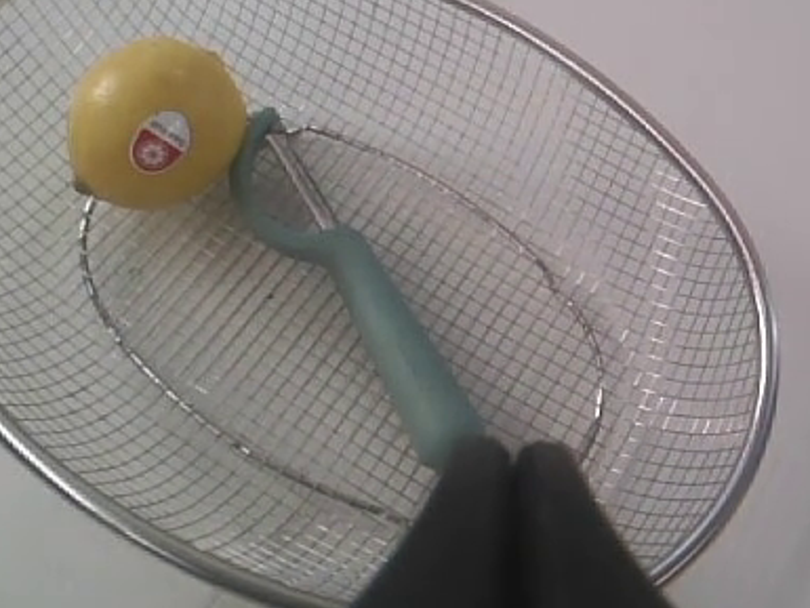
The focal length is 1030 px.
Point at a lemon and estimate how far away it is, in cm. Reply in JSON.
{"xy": [158, 108], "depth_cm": 34.5}
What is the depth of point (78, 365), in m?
0.363
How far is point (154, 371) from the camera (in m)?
0.367
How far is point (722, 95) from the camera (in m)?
0.438
